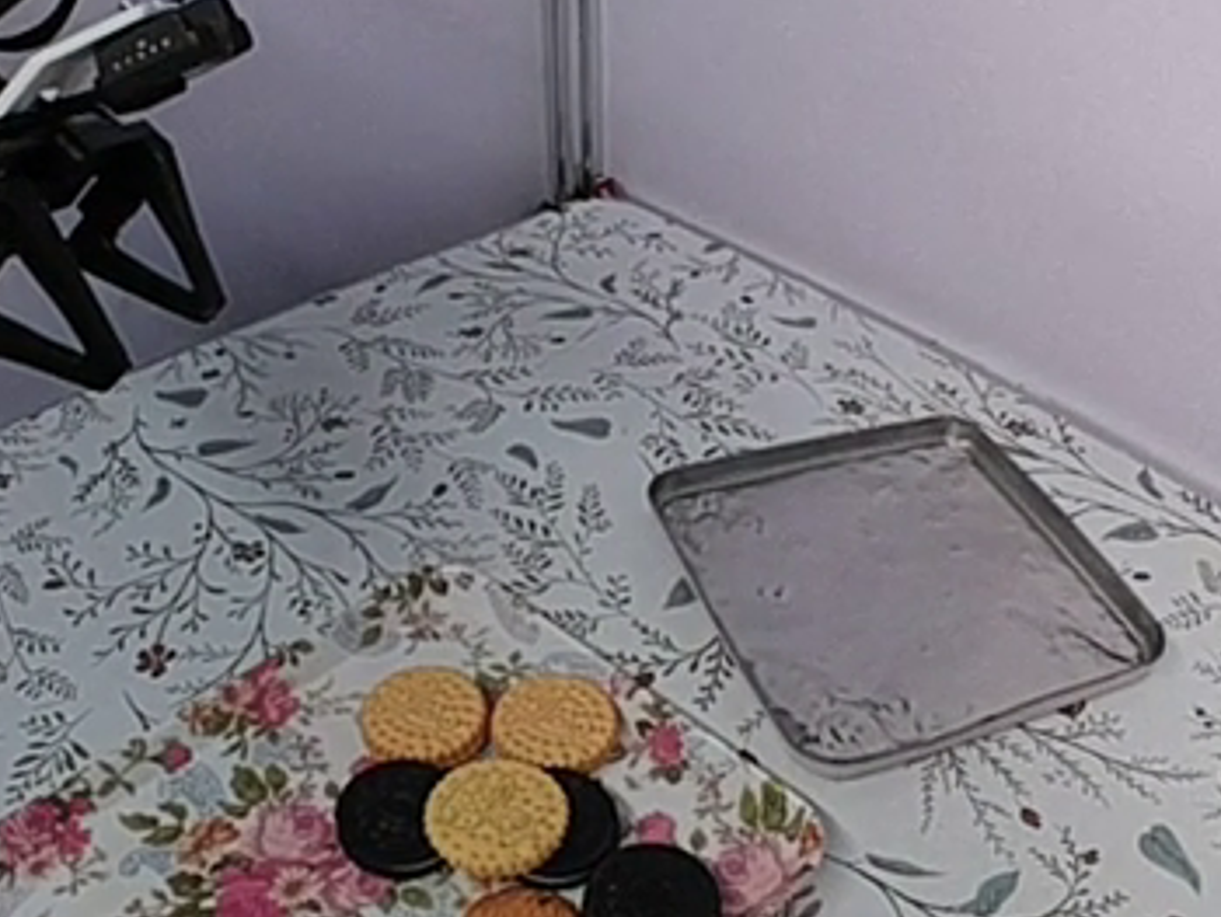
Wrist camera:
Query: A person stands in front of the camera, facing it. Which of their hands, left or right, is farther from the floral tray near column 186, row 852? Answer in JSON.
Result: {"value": "left"}
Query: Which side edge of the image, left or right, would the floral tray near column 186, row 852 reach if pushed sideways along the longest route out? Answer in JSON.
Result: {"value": "right"}
